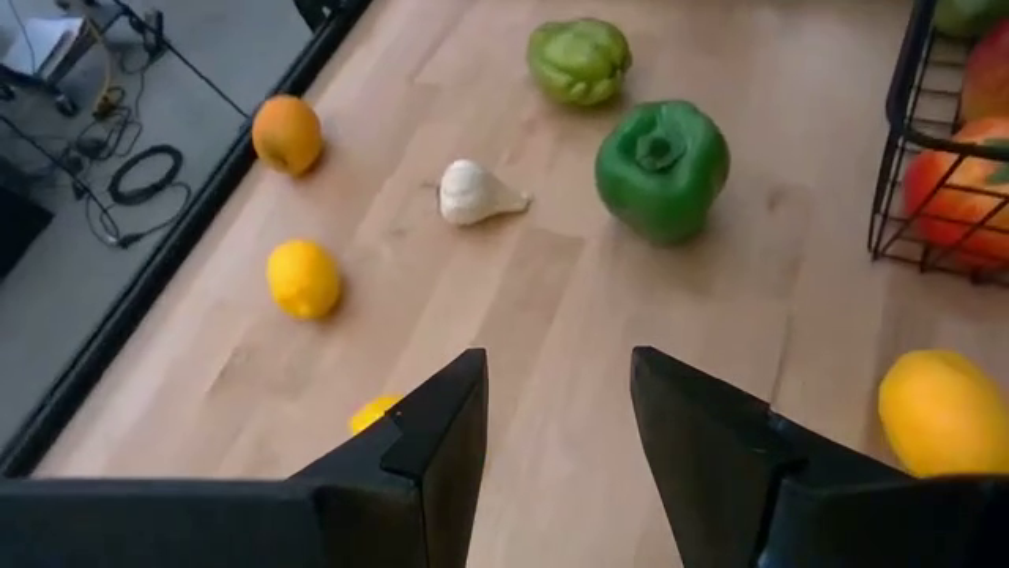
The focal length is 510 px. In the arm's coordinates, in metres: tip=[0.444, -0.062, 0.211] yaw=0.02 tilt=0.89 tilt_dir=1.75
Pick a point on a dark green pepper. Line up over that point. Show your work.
Dark green pepper: at (662, 166)
Going straight down, the gripper lands at: (598, 509)
Error right in the picture ≈ 0.055 m
Error up in the picture ≈ 0.173 m
Picture right, in the arm's axes = (cos(yaw), sin(yaw)) = (cos(0.02), sin(0.02)) = (1.000, 0.020)
Picture up, in the arm's axes = (-sin(yaw), cos(yaw)) = (-0.020, 1.000)
Move = error right × picture right + error up × picture up = 0.055 × (1.000, 0.020) + 0.173 × (-0.020, 1.000) = (0.052, 0.174) m
Target = tip + move = (0.444, -0.062) + (0.052, 0.174) = (0.496, 0.112) m
Length of the move = √(0.052² + 0.174²) = 0.182 m
Already lined up (within 0.02 m)? 0.182 ≥ 0.02, so no
